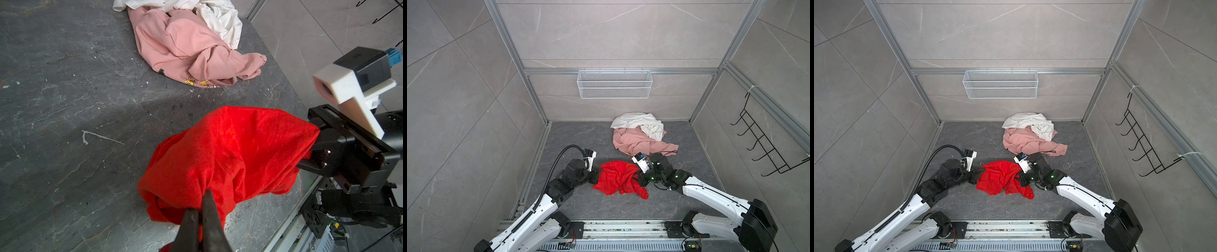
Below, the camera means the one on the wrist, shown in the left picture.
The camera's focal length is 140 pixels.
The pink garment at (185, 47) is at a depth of 345 mm.
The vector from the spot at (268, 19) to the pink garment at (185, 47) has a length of 613 mm.
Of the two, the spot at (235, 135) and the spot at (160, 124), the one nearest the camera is the spot at (235, 135).
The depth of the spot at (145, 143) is 278 mm.
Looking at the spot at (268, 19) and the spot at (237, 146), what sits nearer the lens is the spot at (237, 146).
